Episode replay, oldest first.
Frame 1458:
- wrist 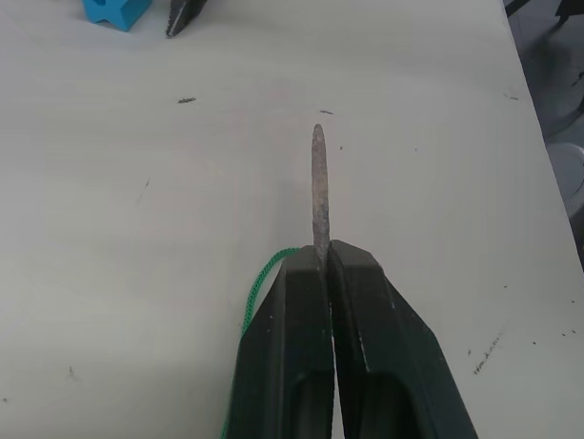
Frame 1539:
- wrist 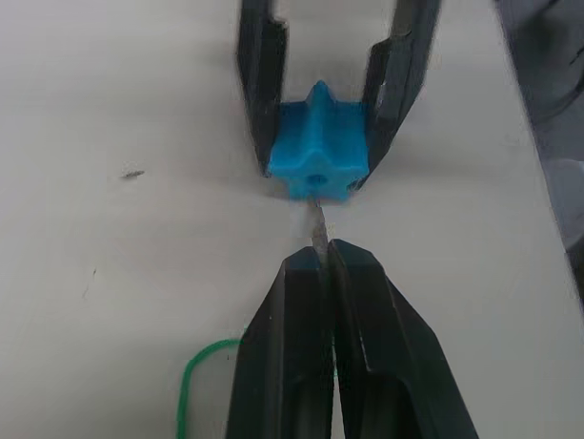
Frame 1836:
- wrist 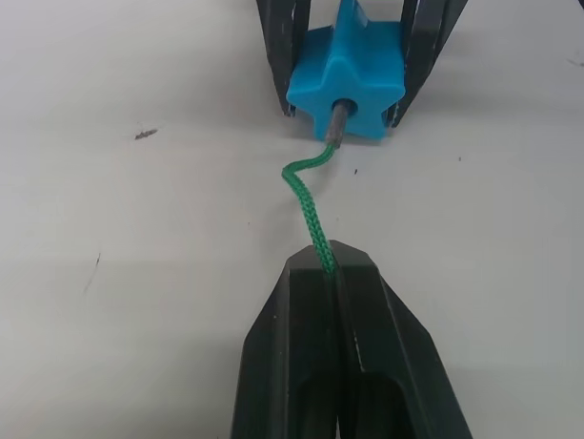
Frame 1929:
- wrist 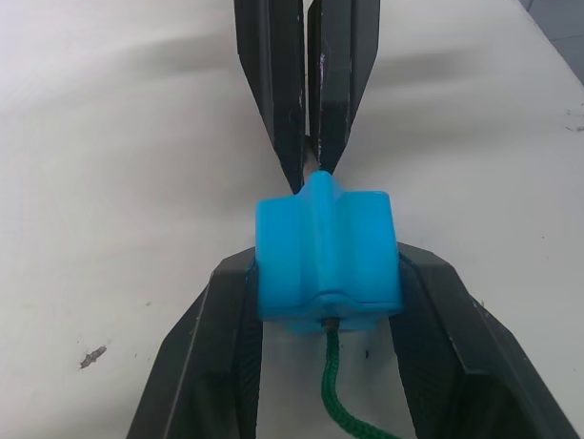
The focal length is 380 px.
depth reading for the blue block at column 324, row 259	3 inches.
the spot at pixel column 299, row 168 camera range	4 inches.
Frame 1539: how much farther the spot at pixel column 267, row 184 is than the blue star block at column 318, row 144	1 inch.
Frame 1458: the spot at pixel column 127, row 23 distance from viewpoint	7 inches.
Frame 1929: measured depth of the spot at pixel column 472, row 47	6 inches.
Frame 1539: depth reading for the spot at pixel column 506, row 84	7 inches.
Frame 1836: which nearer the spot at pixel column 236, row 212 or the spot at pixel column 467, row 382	The spot at pixel column 467, row 382.
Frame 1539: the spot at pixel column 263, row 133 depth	5 inches.
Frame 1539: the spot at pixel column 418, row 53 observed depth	4 inches.
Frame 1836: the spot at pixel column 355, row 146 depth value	5 inches.
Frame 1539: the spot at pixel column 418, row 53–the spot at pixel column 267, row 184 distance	3 inches.
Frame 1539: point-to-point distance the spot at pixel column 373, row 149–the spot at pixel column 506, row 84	4 inches.
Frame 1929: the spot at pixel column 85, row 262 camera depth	4 inches.
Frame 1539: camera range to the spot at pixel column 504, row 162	6 inches.
